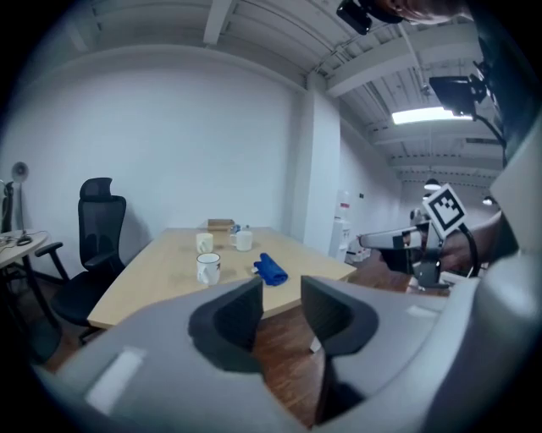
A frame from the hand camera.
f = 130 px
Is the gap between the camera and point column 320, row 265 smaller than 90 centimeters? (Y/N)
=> Y
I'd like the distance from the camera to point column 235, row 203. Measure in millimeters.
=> 1183 millimeters
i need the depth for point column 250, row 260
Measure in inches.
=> 23.4 inches
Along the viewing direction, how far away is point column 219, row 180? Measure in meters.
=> 1.082 meters
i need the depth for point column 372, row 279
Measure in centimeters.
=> 177.0 centimeters
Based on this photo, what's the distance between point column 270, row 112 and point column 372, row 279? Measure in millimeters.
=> 2927 millimeters
